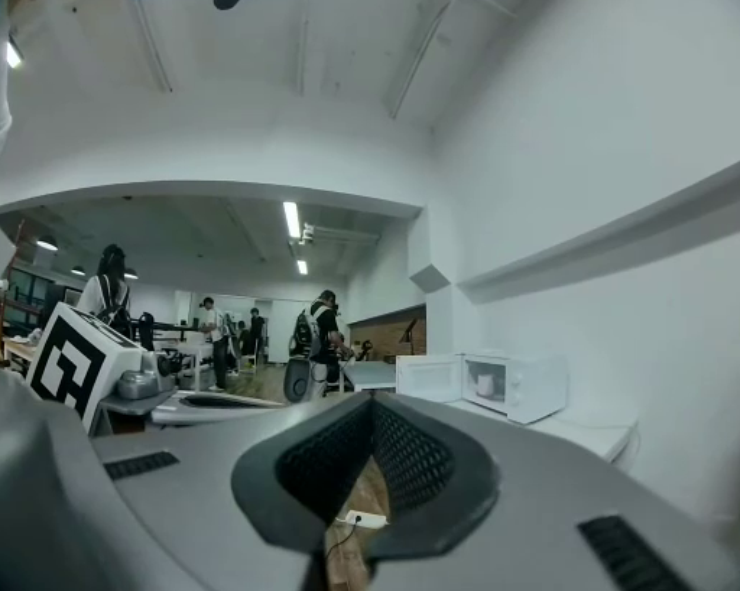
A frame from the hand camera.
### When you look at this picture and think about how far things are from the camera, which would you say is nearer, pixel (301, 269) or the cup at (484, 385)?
the cup at (484, 385)

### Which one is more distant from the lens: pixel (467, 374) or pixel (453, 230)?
pixel (453, 230)

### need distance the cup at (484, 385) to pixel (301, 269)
5.27 m

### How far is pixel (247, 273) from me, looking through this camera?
5.39 m

